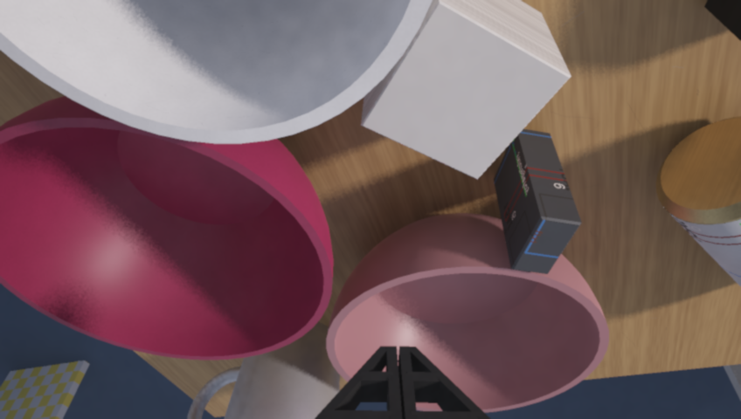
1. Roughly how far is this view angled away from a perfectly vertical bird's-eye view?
44 degrees
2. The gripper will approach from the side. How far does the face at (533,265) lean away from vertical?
90 degrees
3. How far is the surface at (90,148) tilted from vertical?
39 degrees
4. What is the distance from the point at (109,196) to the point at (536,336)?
10.1 inches
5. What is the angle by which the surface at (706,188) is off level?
90 degrees
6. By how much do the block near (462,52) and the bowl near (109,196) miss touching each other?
1.2 inches
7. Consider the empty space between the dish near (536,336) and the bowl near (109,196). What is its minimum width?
0.6 inches
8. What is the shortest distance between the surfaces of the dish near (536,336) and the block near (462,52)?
1.7 inches
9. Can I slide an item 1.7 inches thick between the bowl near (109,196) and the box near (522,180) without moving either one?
yes
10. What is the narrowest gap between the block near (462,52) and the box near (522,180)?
1.0 inches
